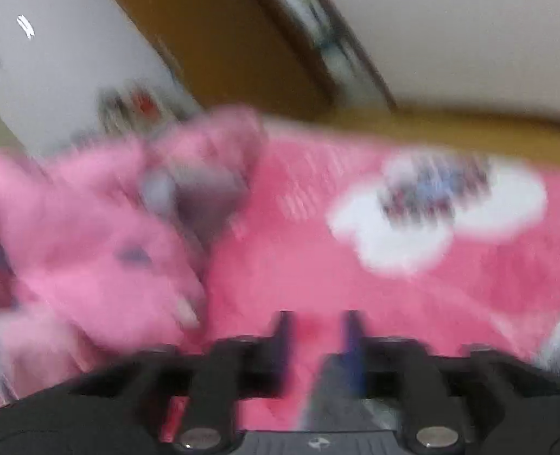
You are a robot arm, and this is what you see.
Point (533, 151) sits 107.7cm from the camera.
Seen from the camera, point (217, 109) lies at a depth of 209.3cm.
In this image, the depth of point (240, 296) is roughly 53.7cm.
The actual distance between point (89, 336) and point (322, 152) is close to 50.1cm.
